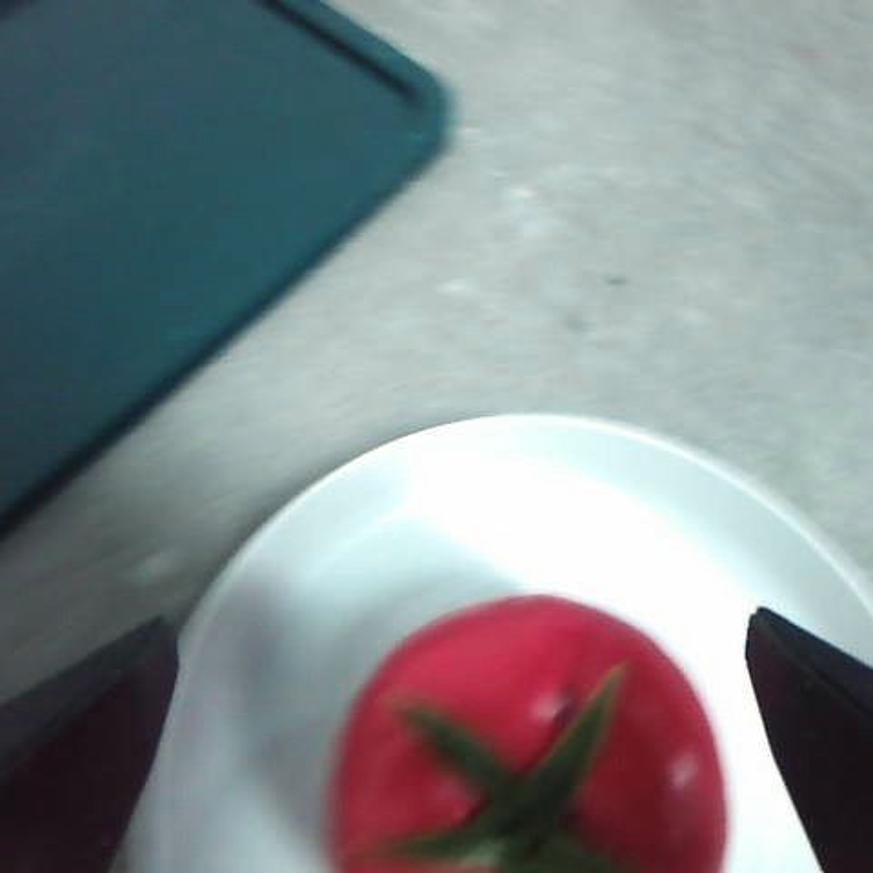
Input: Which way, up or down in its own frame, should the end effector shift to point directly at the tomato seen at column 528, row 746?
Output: down
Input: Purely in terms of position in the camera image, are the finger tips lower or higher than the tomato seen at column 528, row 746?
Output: higher
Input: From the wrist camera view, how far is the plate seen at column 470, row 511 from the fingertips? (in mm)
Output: 107 mm
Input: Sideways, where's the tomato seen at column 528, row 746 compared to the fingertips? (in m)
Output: 0.011 m right
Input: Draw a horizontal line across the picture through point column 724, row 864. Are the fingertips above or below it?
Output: above
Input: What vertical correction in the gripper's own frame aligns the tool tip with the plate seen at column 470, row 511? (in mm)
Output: 29 mm down
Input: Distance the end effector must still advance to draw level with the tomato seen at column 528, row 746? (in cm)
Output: 1.6 cm
